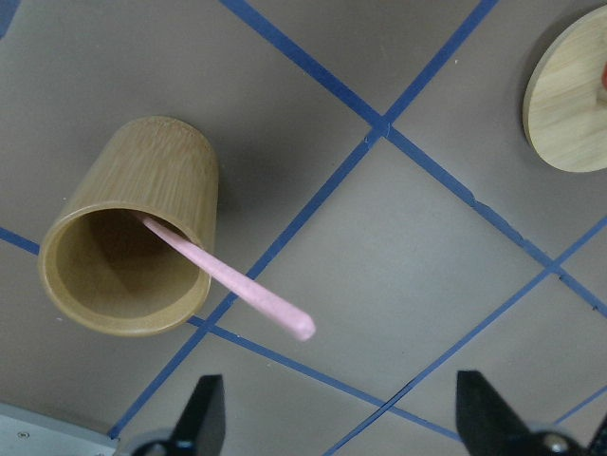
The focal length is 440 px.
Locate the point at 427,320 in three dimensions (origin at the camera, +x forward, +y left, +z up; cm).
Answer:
(44.2, -11.9, -9.6)

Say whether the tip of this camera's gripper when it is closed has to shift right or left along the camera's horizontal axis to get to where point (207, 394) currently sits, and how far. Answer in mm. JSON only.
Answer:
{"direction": "left", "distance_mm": 41}

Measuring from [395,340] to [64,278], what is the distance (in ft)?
1.064

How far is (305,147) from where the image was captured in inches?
13.00

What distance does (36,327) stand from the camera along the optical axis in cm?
38.4

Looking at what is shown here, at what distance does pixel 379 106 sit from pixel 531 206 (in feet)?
0.568

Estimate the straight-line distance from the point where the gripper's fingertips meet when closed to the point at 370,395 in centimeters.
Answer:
36.3

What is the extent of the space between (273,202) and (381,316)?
0.550ft

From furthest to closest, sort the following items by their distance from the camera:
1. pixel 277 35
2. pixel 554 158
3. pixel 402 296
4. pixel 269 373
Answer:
pixel 269 373
pixel 402 296
pixel 554 158
pixel 277 35

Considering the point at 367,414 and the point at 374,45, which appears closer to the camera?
the point at 374,45

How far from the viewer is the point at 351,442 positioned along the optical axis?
0.534m

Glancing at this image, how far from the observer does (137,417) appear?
0.461m

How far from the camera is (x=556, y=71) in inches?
12.44

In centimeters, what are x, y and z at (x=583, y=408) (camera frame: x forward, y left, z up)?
(56.3, -35.5, -23.6)

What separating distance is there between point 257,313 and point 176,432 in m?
0.297

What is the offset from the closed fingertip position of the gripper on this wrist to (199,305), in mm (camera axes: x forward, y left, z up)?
(76, 70, 17)

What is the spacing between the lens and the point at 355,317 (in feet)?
1.402

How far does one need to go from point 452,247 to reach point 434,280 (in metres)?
0.039

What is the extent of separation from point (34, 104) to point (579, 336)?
561 mm

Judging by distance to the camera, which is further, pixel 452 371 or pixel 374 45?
pixel 452 371

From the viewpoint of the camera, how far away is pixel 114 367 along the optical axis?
0.419 m

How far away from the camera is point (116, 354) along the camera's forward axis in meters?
0.412

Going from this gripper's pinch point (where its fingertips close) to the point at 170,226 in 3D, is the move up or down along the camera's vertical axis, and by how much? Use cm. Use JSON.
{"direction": "up", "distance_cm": 5.9}

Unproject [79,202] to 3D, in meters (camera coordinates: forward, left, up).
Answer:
(0.206, 0.108, 0.011)

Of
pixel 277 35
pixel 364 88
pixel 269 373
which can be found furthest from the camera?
pixel 269 373

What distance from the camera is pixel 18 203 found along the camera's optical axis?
1.062 feet

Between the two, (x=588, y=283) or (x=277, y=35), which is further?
(x=588, y=283)
